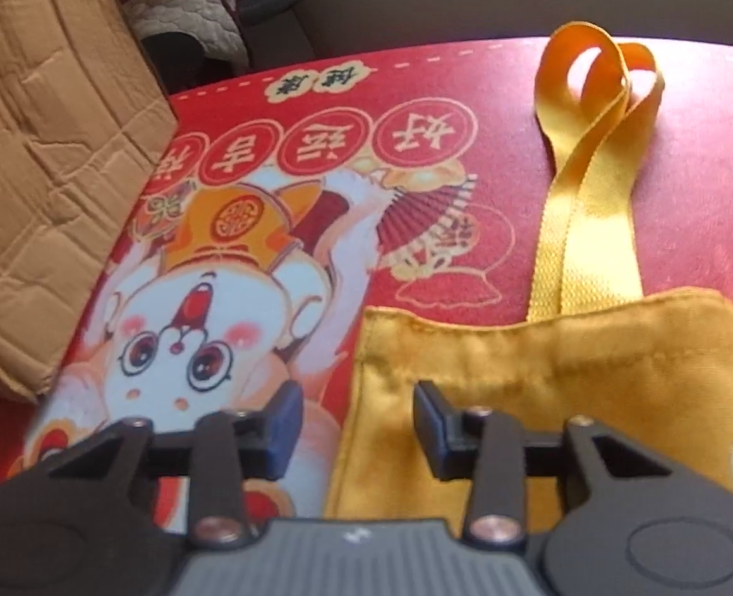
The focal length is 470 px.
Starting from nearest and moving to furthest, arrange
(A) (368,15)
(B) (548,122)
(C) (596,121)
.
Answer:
(C) (596,121), (B) (548,122), (A) (368,15)

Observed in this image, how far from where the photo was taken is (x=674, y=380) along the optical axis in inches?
4.92

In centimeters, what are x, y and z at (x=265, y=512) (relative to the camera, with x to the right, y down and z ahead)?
(-4.2, 9.1, 18.0)

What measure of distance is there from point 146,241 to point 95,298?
57mm

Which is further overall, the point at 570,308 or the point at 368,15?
the point at 368,15

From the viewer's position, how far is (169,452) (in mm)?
83

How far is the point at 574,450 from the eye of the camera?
7.7 cm

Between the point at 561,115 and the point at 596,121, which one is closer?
the point at 596,121

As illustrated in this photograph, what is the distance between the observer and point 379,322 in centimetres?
16.7

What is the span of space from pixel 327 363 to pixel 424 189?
0.394ft

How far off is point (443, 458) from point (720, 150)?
0.919 feet

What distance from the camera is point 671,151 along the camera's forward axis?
23.5 cm

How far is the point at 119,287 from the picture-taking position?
0.961ft

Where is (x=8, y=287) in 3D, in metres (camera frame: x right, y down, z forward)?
(-0.221, -0.004, 0.228)

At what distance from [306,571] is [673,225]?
0.792 feet

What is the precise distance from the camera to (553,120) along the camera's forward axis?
0.892ft

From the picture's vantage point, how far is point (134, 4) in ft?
2.24

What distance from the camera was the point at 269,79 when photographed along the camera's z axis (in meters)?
0.43

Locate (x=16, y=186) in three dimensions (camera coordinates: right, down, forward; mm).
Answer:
(-227, -71, 235)

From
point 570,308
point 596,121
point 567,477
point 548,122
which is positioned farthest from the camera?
point 548,122

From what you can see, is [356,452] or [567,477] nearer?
[567,477]

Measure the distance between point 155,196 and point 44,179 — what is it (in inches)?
4.04

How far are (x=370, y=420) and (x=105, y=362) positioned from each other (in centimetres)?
19.1
